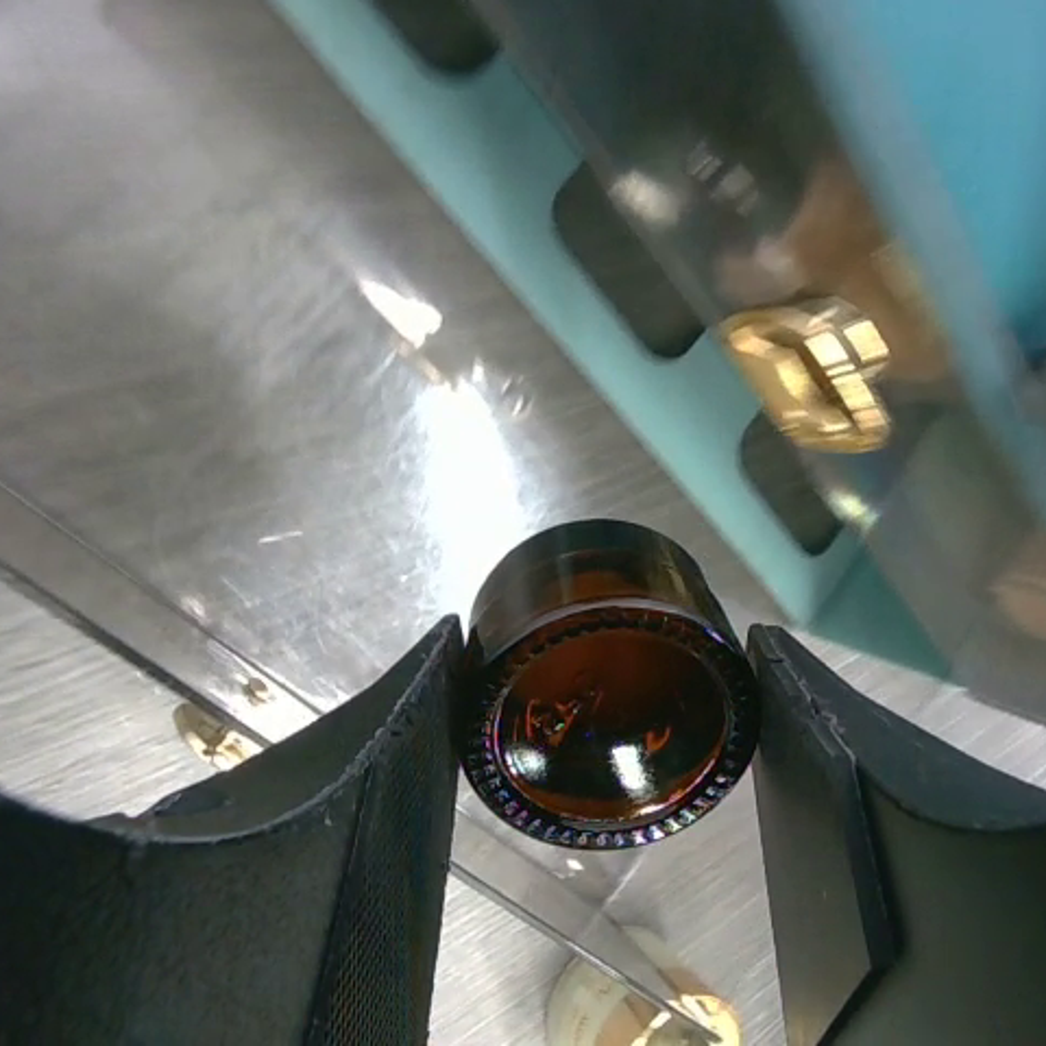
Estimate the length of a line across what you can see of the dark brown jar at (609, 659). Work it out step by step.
Actual size: about 5.2 cm
Edge pixels: (609, 521), (609, 848)
Size in the image = 848 - 521 = 327 px
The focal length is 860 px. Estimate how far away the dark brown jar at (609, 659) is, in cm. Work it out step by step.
Depth = focal length * actual size / size in the image = 860 * 5.2 / 327 = 13.7 cm
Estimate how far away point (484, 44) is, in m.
0.242
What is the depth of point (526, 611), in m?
0.126
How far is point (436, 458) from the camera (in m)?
0.259
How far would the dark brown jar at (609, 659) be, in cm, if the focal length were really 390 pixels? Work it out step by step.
Depth = focal length * actual size / size in the image = 390 * 5.2 / 327 = 6.2 cm
